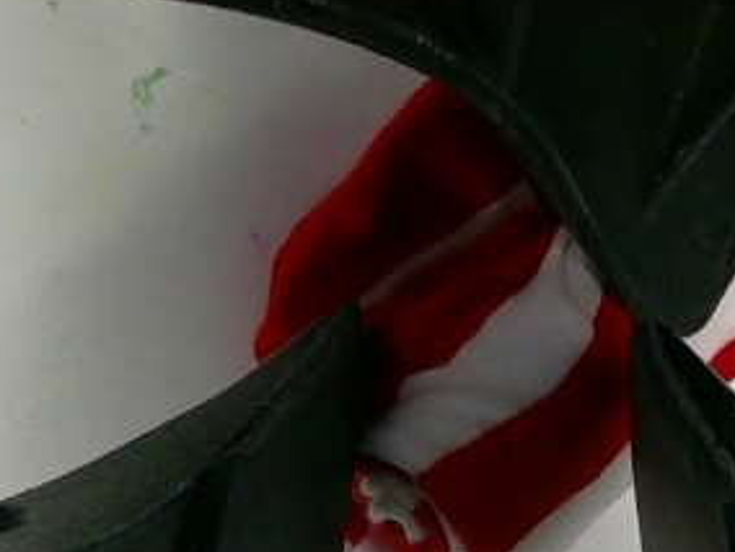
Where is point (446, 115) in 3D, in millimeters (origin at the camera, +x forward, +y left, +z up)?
(163, -13, 26)

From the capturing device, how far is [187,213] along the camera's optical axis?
0.554 feet

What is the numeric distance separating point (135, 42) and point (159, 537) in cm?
10.8

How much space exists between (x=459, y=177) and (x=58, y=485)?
0.287 feet

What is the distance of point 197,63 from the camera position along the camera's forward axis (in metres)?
0.169

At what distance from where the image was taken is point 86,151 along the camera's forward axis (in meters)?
0.164

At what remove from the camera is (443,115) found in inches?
6.41

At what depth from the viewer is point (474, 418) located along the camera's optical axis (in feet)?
0.469

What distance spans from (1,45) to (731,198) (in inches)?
4.36

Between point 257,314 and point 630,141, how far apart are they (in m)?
0.074

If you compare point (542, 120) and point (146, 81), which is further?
point (146, 81)

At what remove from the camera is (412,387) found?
146mm

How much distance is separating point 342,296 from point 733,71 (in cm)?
6.9

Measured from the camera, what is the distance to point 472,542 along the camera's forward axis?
13.8 centimetres

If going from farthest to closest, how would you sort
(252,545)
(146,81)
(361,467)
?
(146,81)
(361,467)
(252,545)

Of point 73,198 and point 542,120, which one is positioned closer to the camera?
point 542,120

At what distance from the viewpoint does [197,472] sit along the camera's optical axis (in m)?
0.092

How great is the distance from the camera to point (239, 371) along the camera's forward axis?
17.2 centimetres

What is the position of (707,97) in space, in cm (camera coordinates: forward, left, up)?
(12.2, -4.3, 2.3)

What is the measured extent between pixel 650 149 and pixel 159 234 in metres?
0.081

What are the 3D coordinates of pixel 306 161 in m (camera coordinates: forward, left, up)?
(0.175, 0.010, 0.019)

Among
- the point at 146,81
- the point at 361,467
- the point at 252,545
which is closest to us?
the point at 252,545
